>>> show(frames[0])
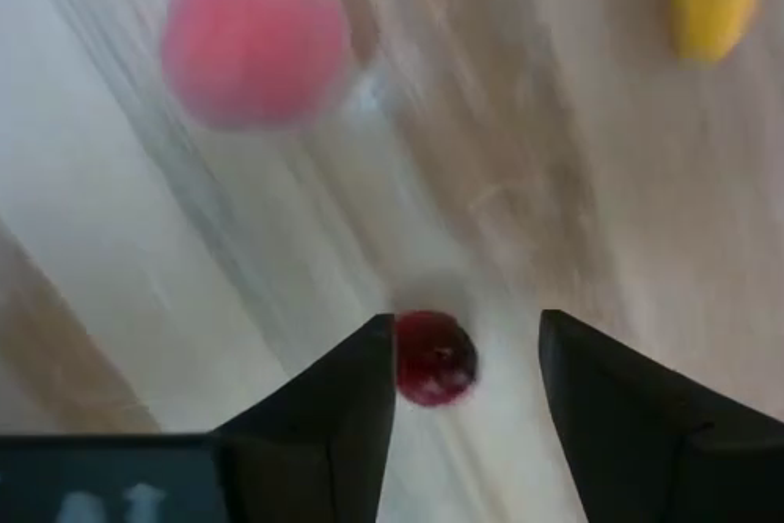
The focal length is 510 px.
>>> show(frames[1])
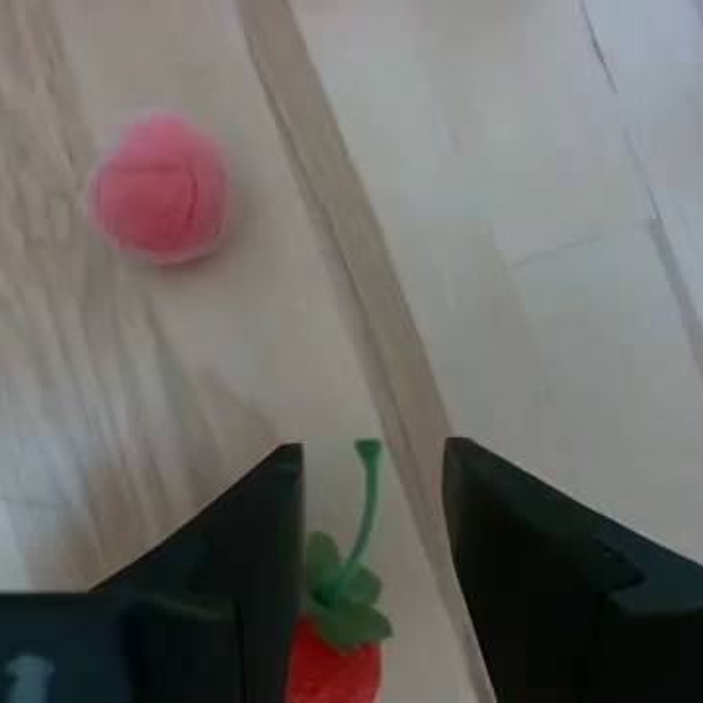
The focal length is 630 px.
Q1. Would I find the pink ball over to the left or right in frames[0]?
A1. left

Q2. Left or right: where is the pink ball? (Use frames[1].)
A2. left

